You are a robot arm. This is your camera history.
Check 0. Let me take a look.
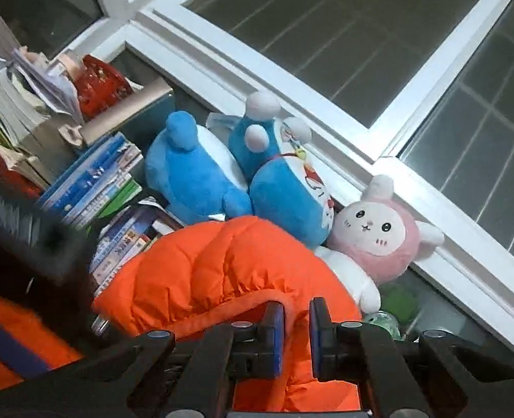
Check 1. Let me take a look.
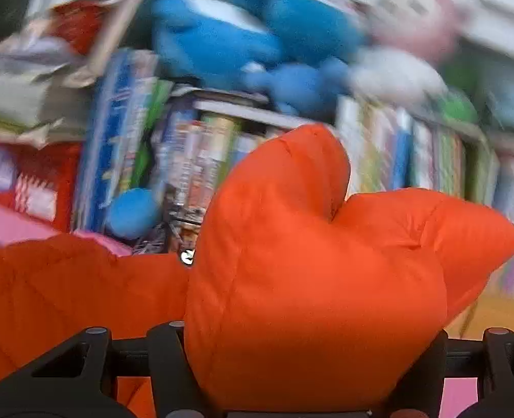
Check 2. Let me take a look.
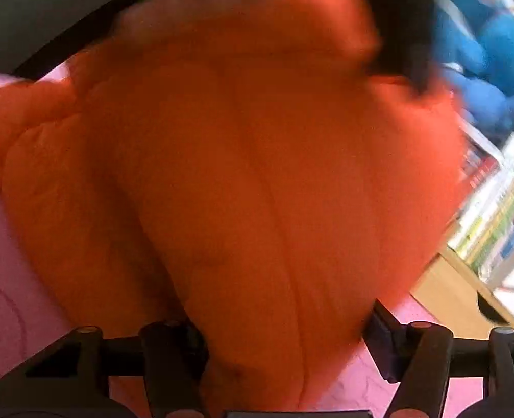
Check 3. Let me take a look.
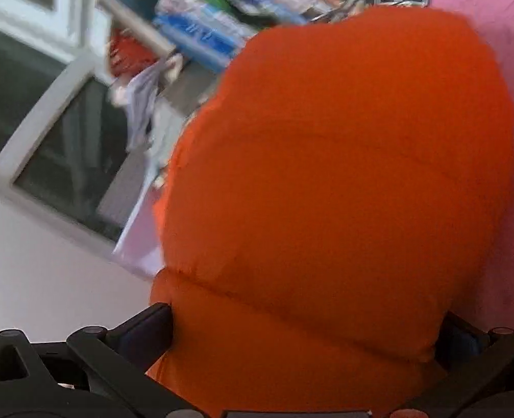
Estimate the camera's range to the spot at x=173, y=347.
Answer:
11.8cm.
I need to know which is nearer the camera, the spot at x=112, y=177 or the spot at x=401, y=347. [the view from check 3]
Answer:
The spot at x=401, y=347.
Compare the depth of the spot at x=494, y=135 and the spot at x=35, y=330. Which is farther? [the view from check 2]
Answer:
The spot at x=494, y=135.
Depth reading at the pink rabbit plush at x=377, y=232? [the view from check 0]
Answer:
59.4cm.
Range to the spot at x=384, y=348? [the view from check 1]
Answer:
6.5cm.
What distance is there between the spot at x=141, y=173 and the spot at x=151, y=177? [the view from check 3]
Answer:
4.4cm.
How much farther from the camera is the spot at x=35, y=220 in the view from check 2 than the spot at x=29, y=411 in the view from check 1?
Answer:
8.8cm.
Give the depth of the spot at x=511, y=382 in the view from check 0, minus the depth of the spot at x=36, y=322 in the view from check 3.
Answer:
-59.3cm.
